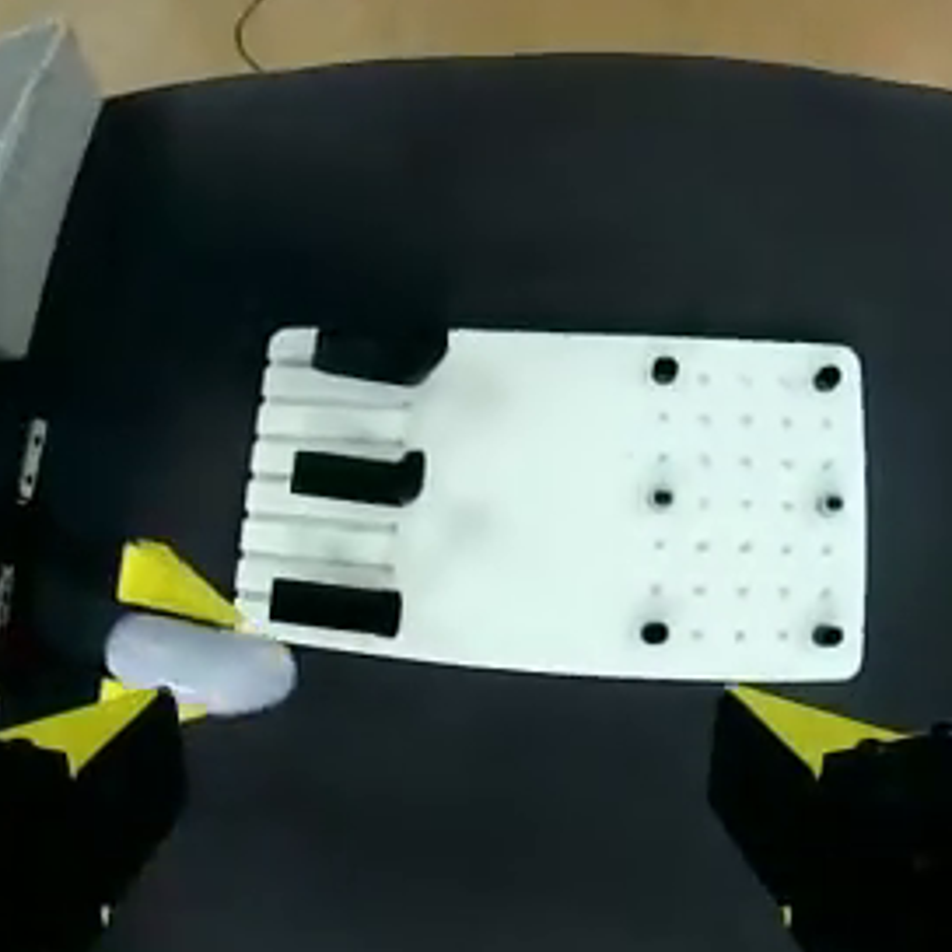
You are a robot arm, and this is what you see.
Operator: Given a maximum jaw aperture of 30 cm, is the board at (726, 505) narrow enough to be grasped between the jaws? True or false?
Robot: True
Operator: With respect to the image's vertical axis, is the case at (204, 649) displaced down or up from the board at (726, 505)?
Robot: down
Operator: Which direction, right or left, would a robot push the case at (204, 649) to get it to the board at (726, 505)?
Robot: right
Operator: Okay, so there's the board at (726, 505). Is the case at (204, 649) farther from the camera than that, or closer?
Robot: closer
